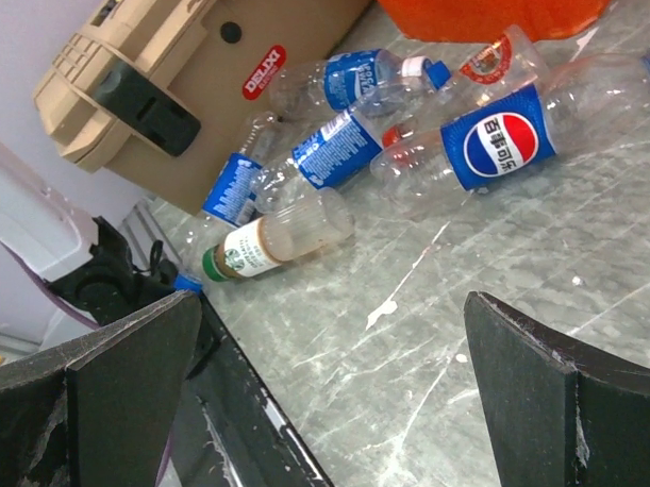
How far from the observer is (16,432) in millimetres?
71

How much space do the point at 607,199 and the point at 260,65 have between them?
42.5 cm

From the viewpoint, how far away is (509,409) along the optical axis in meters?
0.11

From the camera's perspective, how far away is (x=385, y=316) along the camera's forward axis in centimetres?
38.4

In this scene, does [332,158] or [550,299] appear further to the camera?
[332,158]

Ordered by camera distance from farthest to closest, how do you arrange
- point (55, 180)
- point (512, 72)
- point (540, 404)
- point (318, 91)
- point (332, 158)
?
point (55, 180)
point (318, 91)
point (332, 158)
point (512, 72)
point (540, 404)

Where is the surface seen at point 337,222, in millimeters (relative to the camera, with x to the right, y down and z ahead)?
(13, -20, 436)

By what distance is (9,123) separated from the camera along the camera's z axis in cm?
65.3

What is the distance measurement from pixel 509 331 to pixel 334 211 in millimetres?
336

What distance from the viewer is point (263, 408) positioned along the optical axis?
1.381ft

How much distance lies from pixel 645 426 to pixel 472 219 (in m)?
0.33

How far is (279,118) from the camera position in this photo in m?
0.57

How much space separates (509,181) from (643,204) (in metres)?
0.10

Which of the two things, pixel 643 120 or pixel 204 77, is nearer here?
pixel 643 120

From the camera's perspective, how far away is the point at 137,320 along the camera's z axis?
0.377 ft

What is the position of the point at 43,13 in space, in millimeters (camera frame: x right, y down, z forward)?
(-369, -303, 621)

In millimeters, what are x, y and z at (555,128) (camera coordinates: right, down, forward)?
(165, -82, 320)

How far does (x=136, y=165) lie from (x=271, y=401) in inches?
12.00

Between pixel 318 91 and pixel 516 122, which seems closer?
pixel 516 122

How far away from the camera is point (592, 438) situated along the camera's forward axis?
0.07 meters

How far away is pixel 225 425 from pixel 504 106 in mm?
368

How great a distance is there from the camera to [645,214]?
29.3 centimetres

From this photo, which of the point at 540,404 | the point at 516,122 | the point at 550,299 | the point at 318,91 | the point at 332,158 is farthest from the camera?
the point at 318,91
